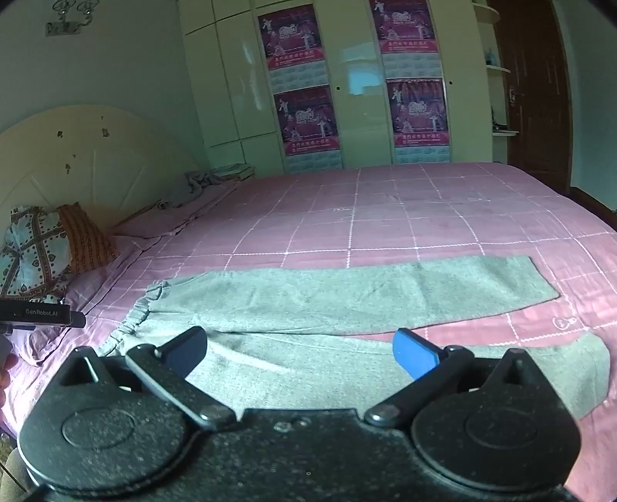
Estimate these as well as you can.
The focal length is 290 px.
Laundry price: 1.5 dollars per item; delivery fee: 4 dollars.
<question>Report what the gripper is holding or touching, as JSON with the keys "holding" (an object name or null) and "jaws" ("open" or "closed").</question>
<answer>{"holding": null, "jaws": "open"}</answer>
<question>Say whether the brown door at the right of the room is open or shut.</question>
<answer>The brown door appears to be shut.</answer>
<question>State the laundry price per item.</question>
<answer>1.5 dollars per item</answer>
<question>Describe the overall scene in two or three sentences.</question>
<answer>A bedroom is seen from over a black gripper, with a large bed covered in a pink sheet with white grid lines. A pair of grey-green pants lies across the bed, and patterned and brown cushions sit near the cream headboard on the left. Behind the bed are pale, glossy cabinets with pink and purple posters on them, and a dark brown door is at the right.</answer>
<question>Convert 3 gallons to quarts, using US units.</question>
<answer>3 US gallons is equal to 12 quarts.</answer>
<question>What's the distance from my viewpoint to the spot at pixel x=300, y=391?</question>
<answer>around 36.5 cm</answer>
